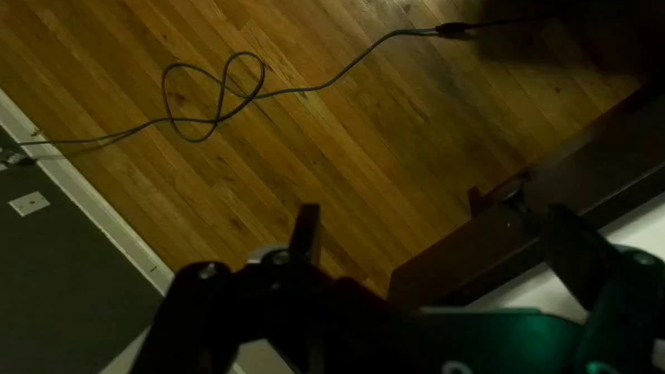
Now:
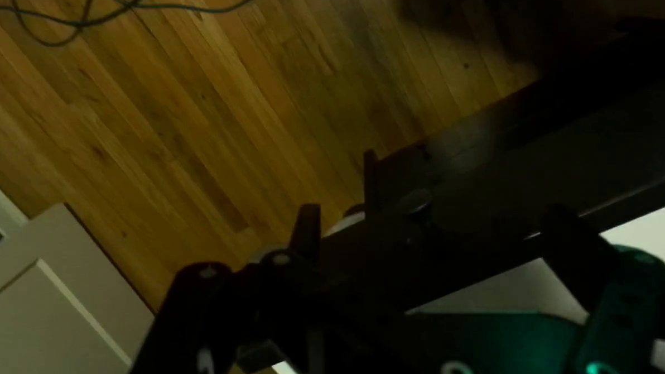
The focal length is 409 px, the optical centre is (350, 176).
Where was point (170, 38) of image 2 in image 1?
[283, 118]
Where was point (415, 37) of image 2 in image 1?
[499, 73]
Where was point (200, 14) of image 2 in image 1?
[304, 93]
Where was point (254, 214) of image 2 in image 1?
[370, 263]
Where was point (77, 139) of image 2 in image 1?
[219, 214]
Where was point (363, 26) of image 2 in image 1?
[447, 74]
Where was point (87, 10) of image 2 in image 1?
[220, 109]
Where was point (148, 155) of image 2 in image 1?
[274, 220]
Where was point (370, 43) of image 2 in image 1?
[455, 87]
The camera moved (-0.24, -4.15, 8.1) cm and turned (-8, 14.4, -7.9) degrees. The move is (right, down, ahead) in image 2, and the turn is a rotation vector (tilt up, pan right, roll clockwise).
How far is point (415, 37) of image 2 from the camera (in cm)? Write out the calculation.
Same point in image 1: (499, 73)
Lens distortion: small
Corrected for the turn = (499, 73) rotated by (8, -14.4, 7.9) degrees = (410, 33)
Shift in x = 410 - 415 = -5 px, too small to triangulate
Depth: about 120.6 cm
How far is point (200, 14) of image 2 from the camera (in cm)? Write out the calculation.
Same point in image 1: (304, 93)
Lens distortion: small
Corrected for the turn = (304, 93) rotated by (8, -14.4, 7.9) degrees = (208, 10)
Shift in x = 208 - 200 = 8 px, too small to triangulate
Depth: about 118.5 cm
